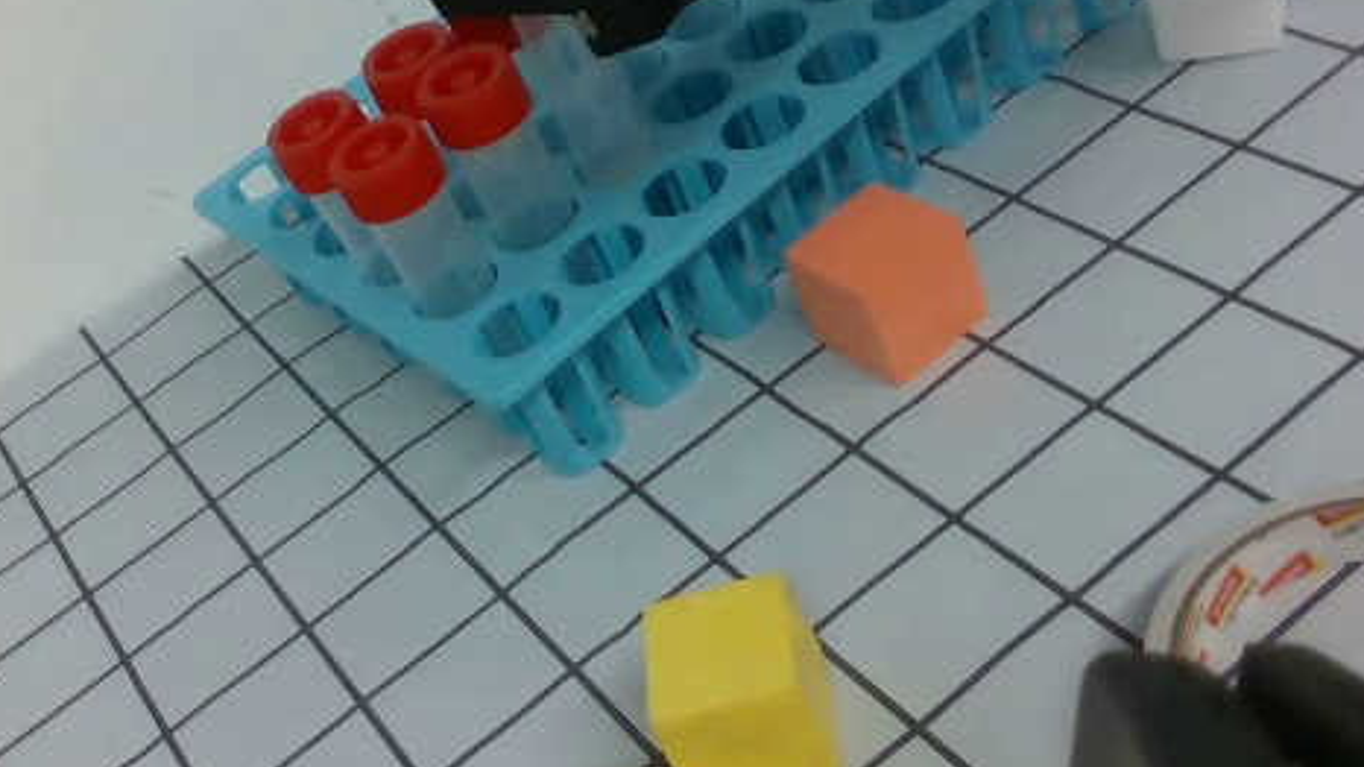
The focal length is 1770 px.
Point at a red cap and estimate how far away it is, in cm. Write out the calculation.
Pixel: (387, 165)
Opposite edges: (341, 192), (435, 145)
Apparent size = sqrt((435 - 341)^2 + (192 - 145)^2) = 105 px
Physical size ≈ 2.9 cm
Distance from the camera = focal length * physical size / apparent size = 1770 * 2.9 / 105 = 48.9 cm
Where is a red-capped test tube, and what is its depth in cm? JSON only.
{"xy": [302, 141], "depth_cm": 51.8}
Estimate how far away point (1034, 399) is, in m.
0.466
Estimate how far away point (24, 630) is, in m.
0.570
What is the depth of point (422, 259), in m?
0.507
